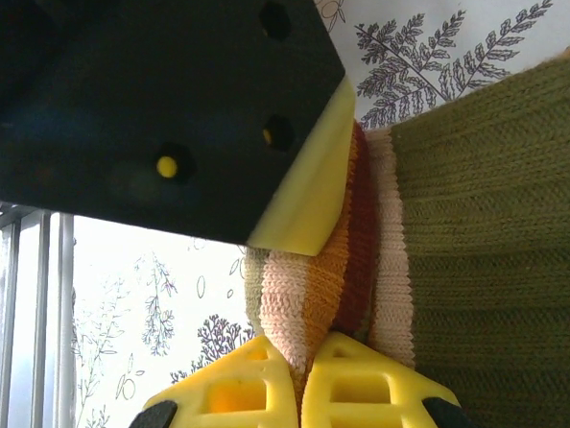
Question: How far into the scene is point (425, 83), counting from the camera?
[A] 0.11 meters
[B] 0.06 meters
Answer: [A]

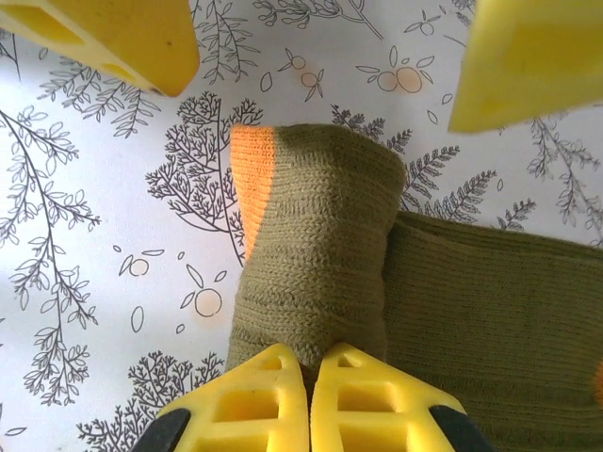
Question: How far into the scene is point (225, 201), counting from the camera?
[A] 0.22 meters
[B] 0.13 meters
[C] 0.08 meters
Answer: [B]

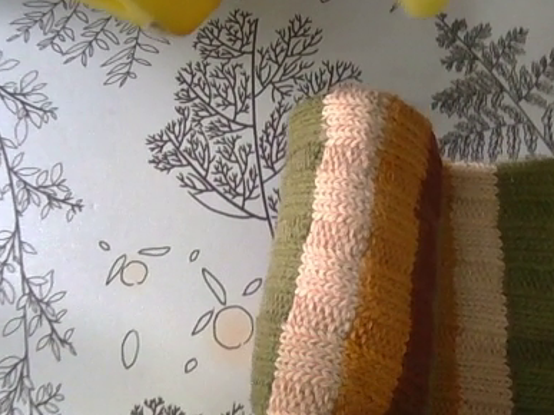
Question: How far into the scene is point (73, 16), counting from the camera?
[A] 0.15 meters
[B] 0.23 meters
Answer: [A]

